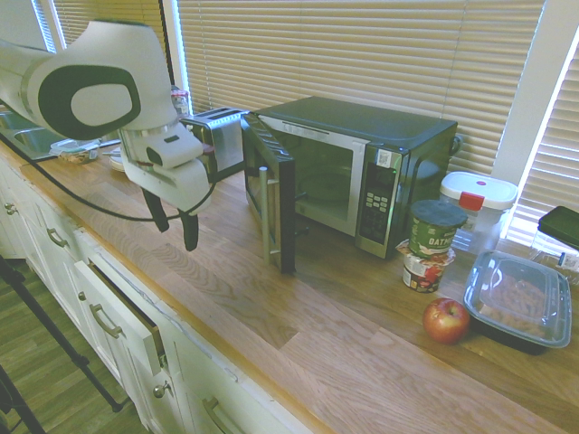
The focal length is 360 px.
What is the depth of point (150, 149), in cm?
48.2
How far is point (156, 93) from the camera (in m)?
0.471
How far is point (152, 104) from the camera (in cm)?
47.5
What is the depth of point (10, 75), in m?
0.425
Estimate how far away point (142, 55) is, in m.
0.443
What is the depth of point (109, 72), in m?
0.409
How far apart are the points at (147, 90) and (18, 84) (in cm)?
13.9
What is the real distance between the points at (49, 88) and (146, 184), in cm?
22.2
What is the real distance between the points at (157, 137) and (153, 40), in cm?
12.2
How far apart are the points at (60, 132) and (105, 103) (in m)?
0.061
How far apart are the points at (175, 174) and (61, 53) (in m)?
0.183
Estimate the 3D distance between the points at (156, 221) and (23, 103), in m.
0.274
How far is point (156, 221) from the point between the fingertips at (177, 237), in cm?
4.8
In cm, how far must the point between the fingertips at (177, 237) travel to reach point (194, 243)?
5.0
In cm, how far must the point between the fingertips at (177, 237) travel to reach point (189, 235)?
6.3
